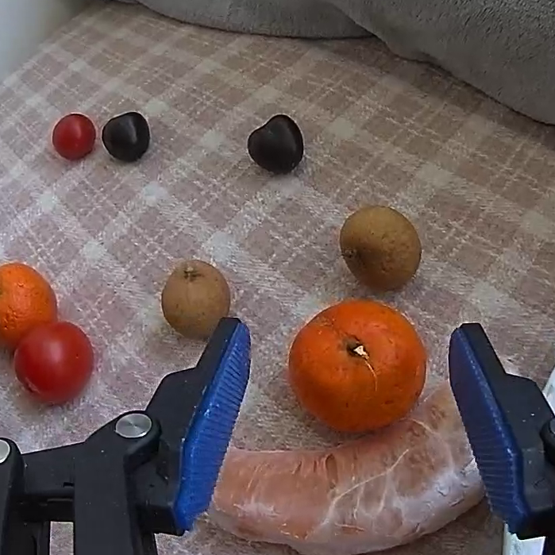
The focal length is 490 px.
Query: For my lab report, what is the width of the large orange located at <356, 364>?
Options: 8.5 cm | 12.6 cm | 3.9 cm | 5.8 cm
Result: 3.9 cm
Query: Checking: how far is the tomato located at <52, 357> from the large orange located at <356, 364>?
Options: 6.4 cm | 18.6 cm | 10.9 cm | 3.8 cm
Result: 10.9 cm
